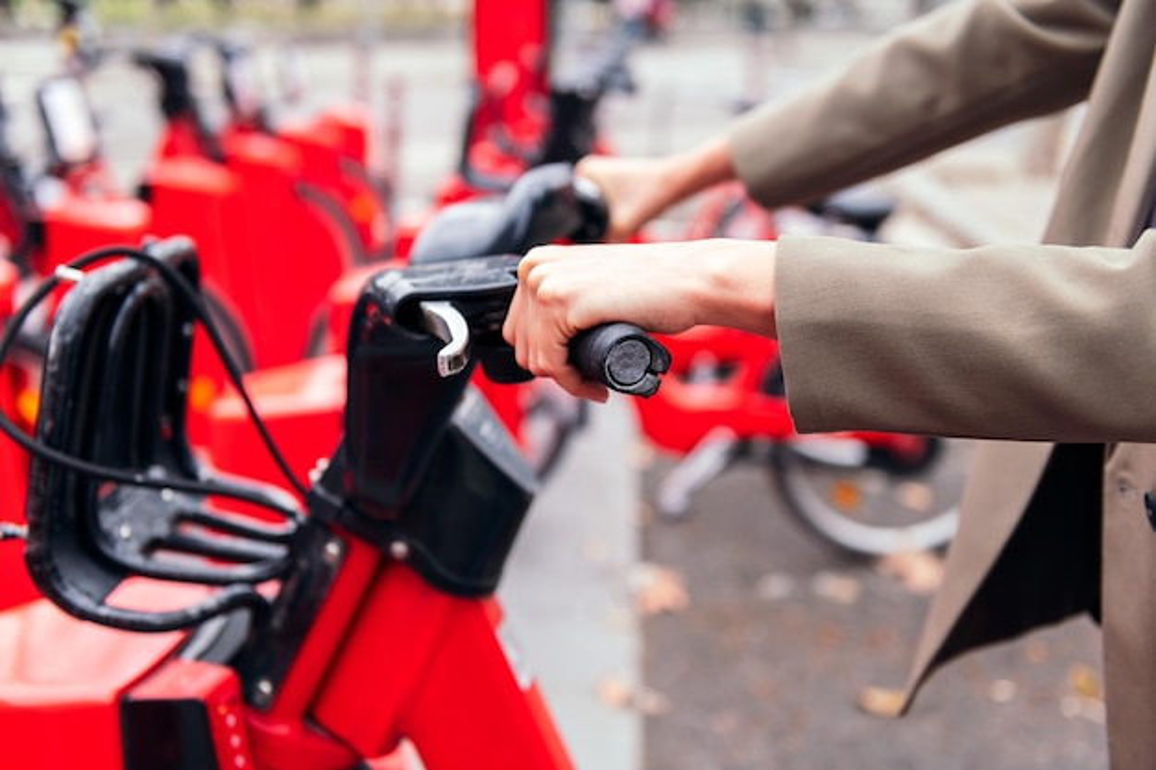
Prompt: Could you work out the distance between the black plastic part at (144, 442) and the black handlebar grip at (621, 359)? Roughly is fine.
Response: 0.5m.

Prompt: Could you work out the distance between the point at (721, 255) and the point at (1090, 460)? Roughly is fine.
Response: 0.5m.

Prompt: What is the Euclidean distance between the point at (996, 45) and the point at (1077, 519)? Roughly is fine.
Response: 0.4m.

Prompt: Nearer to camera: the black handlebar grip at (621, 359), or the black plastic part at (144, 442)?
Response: The black handlebar grip.

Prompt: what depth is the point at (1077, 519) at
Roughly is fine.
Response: 1.4m.

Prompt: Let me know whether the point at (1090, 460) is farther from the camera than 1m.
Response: Yes.

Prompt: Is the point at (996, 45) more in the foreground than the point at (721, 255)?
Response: No.

